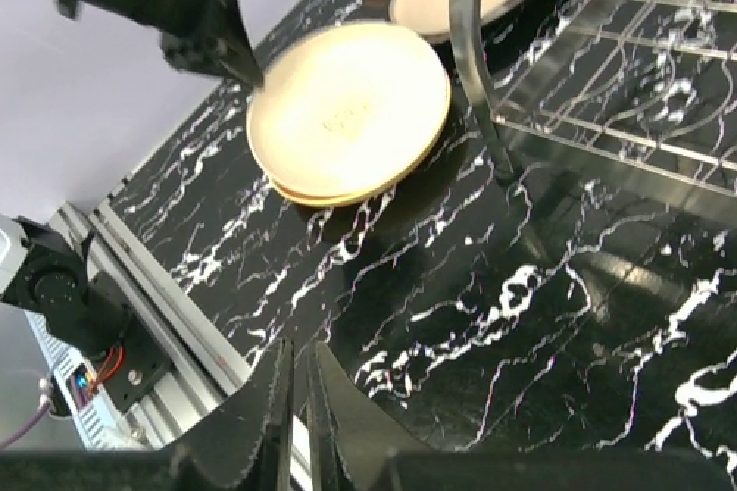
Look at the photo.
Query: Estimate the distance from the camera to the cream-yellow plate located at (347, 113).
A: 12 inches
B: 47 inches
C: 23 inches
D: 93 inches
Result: C
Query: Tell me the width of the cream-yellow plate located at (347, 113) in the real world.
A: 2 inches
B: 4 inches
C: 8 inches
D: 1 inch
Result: C
